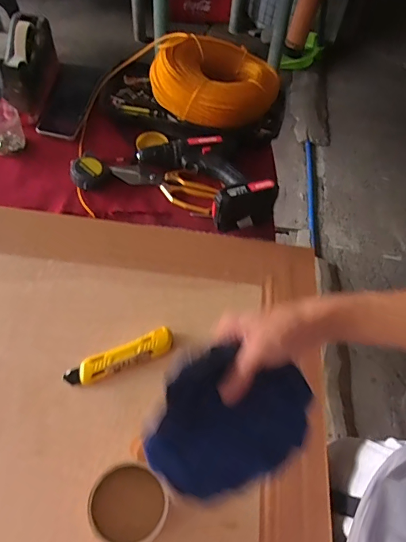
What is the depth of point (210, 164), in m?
0.700
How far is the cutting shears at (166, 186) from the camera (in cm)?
77.1
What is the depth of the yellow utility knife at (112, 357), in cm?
56.0
